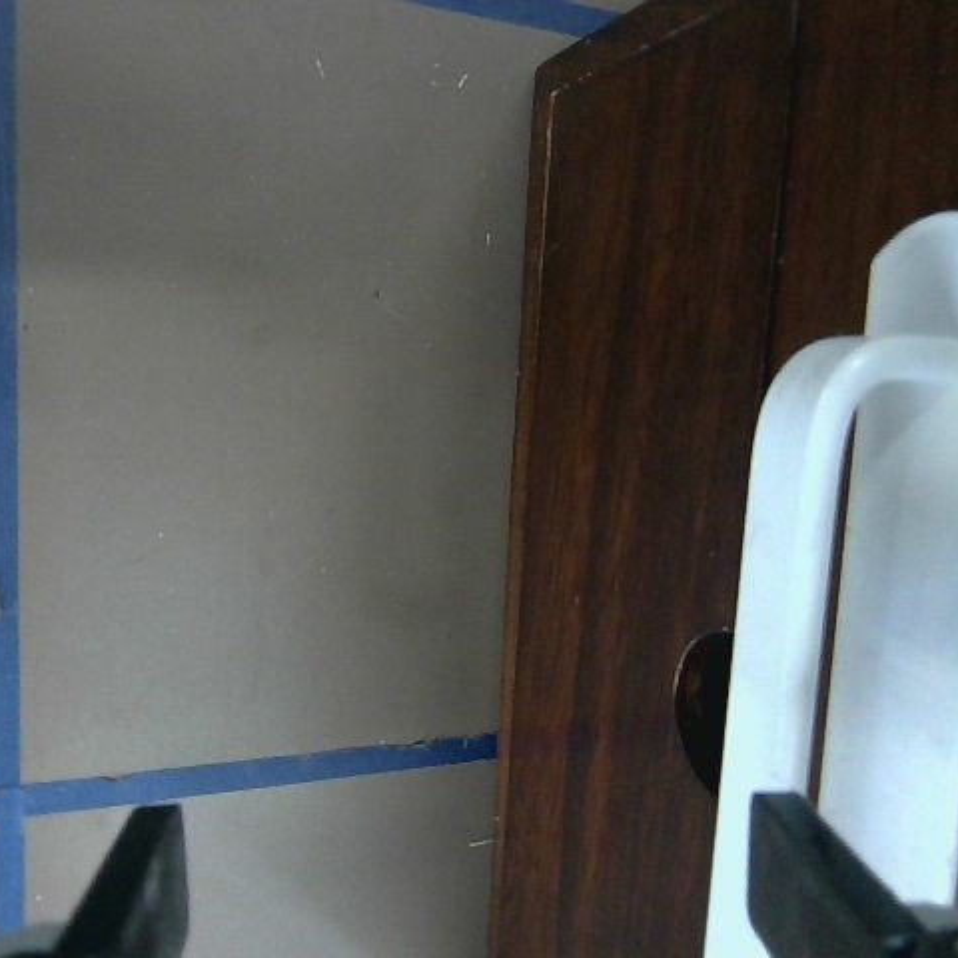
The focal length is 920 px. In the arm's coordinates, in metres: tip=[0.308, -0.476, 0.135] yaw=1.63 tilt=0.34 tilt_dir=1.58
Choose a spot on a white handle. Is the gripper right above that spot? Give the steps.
White handle: at (931, 380)
Where the gripper would land: (279, 619)
Offset right in the image ~ 0.077 m
Offset up in the image ~ 0.075 m
Image right, in the arm's axes = (cos(yaw), sin(yaw)) = (cos(1.63), sin(1.63)) = (-0.059, 0.998)
Image up, in the arm's axes = (-sin(yaw), cos(yaw)) = (-0.998, -0.059)
Move = offset right * image right + offset up * image up = 0.077 * (-0.059, 0.998) + 0.075 * (-0.998, -0.059) = (-0.079, 0.072) m
New position = tip + move = (0.308, -0.476) + (-0.079, 0.072) = (0.229, -0.404) m
Length of the move = sqrt((-0.079)**2 + 0.072**2) = 0.107 m
Lined up (within 0.02 m)? 0.107 >= 0.02, so no
